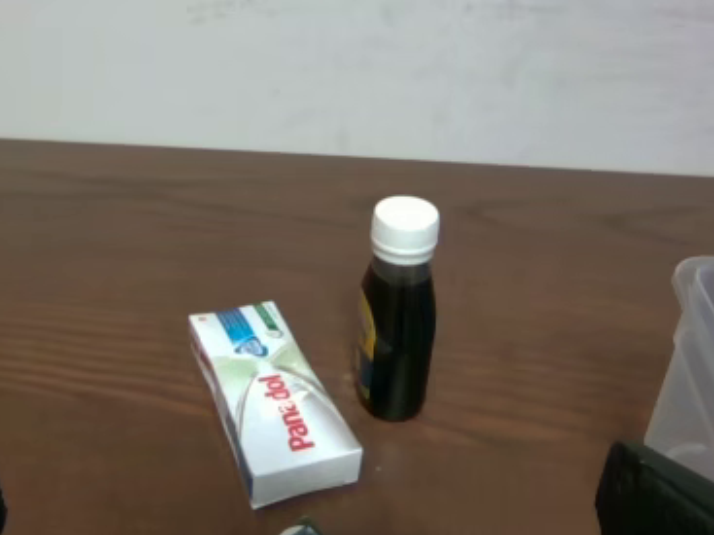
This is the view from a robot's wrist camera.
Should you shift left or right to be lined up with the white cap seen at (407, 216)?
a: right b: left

a

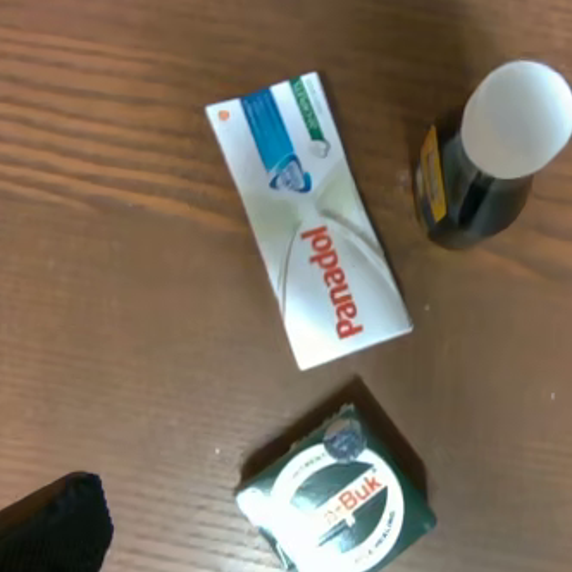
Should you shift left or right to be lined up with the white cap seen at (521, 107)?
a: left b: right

b

